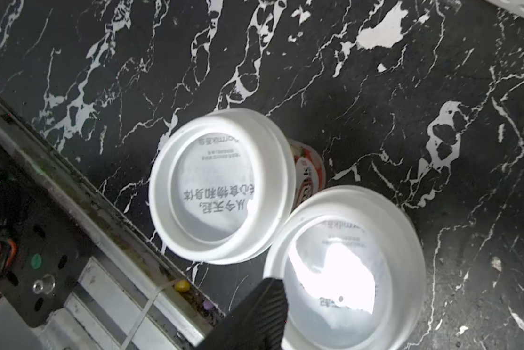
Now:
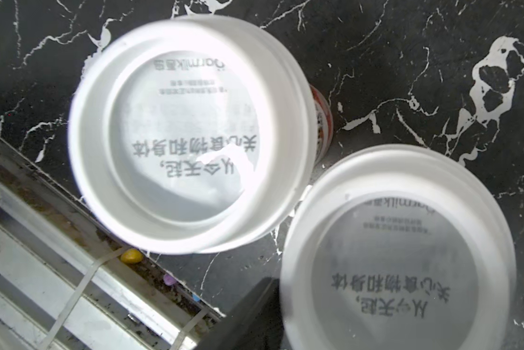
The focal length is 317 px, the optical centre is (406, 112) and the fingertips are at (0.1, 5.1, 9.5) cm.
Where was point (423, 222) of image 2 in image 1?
[361, 239]
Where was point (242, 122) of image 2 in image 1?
[249, 175]
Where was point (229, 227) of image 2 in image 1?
[234, 243]
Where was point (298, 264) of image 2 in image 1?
[274, 266]
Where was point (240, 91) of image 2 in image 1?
[247, 156]
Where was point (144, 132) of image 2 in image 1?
[191, 184]
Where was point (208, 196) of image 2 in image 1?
[225, 225]
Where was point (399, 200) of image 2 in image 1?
[344, 223]
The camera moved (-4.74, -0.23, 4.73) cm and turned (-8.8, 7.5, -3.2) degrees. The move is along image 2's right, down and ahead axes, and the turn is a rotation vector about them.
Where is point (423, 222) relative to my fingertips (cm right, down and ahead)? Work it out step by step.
In image 1: (361, 239)
Lens distortion: small
Corrected for the turn = (361, 239) rotated by (8.8, -7.5, 3.2) degrees = (315, 184)
Shift in x = 315 - 423 = -108 px
Pixels from centre = 315 - 406 = -91 px
Depth = (focal length * move right - pixels from centre * move ahead) / shift = (317 * (-4.74) - (-91) * 4.73) / (-108) = (-1502.58 - (-430.43)) / (-108) = -1072.15 / (-108) = 9.9 cm
Right of the camera: about 0.5 cm
Down from the camera: about 3.2 cm
From the fingertips = (right, down, depth) - fingertips = (0.5, 3.2, 9.9) - (0.1, 5.1, 9.5) = (0.4, -1.9, 0.4) cm
Would the fingertips close on that exact spot? maybe
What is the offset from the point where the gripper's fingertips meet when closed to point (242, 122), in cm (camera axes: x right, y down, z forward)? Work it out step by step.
In image 1: (249, 175)
Lens distortion: small
Corrected for the turn = (249, 175) rotated by (8.8, -7.5, 3.2) degrees = (195, 118)
Shift in x = 195 - 242 = -47 px
Pixels from centre = 195 - 406 = -211 px
Depth = (focal length * move right - pixels from centre * move ahead) / shift = (317 * (-4.74) - (-211) * 4.73) / (-47) = (-1502.58 - (-998.03)) / (-47) = -504.55 / (-47) = 10.7 cm
Right of the camera = (x - centre x) * depth / focal length = (242 - 406) * 10.7 / 317 = -5.5 cm
Down from the camera = (y - centre y) * depth / focal length = (122 - 112) * 10.7 / 317 = 0.3 cm
From the fingertips = (right, down, depth) - fingertips = (-5.5, 0.3, 10.7) - (0.1, 5.1, 9.5) = (-5.6, -4.8, 1.2) cm
Would the fingertips close on that exact spot? no
